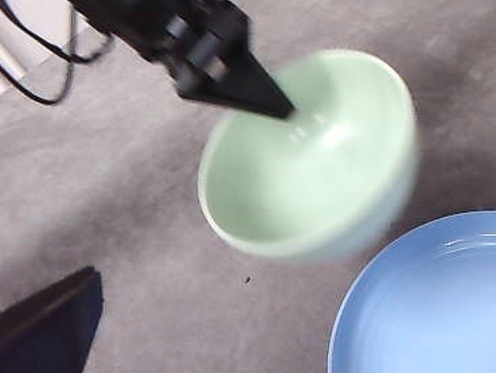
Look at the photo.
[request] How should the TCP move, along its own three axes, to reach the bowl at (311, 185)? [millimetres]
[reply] left: 9, down: 112 and forward: 281
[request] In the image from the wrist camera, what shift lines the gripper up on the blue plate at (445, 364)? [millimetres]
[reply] right: 76 and down: 200
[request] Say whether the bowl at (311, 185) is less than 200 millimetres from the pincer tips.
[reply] No.
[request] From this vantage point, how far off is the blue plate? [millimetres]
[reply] 385
